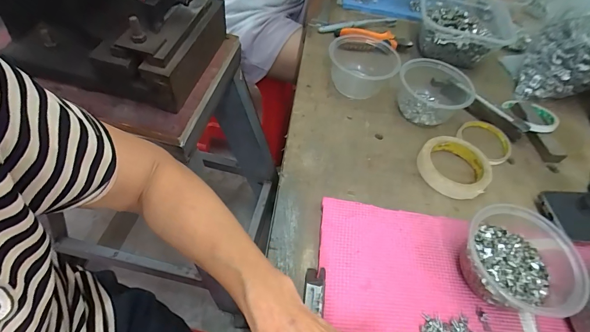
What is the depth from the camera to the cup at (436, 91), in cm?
53.5
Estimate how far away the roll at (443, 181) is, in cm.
47.1
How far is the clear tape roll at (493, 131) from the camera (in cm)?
53.0
